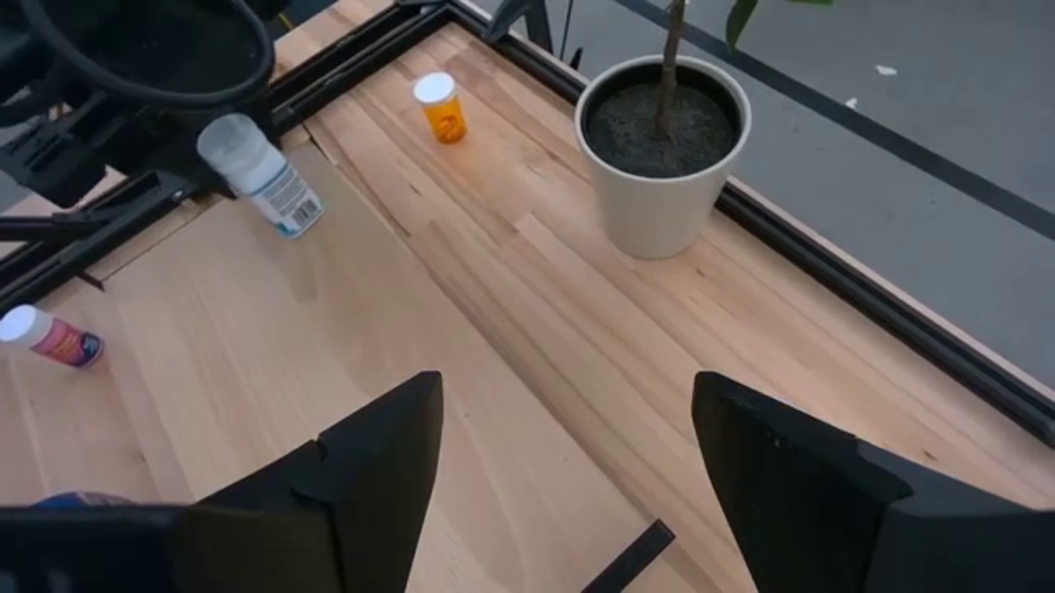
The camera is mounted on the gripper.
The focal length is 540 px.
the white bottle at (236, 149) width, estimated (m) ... 0.04
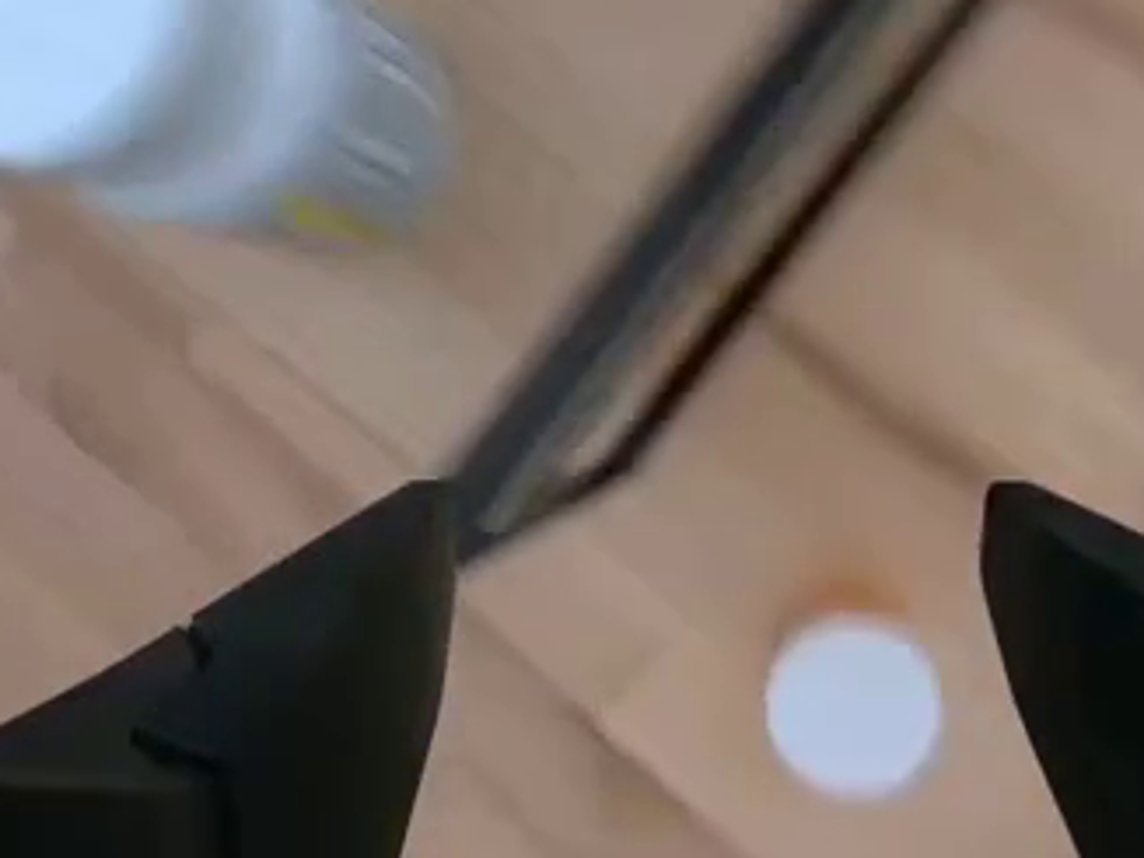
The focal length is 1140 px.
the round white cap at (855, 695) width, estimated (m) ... 0.04
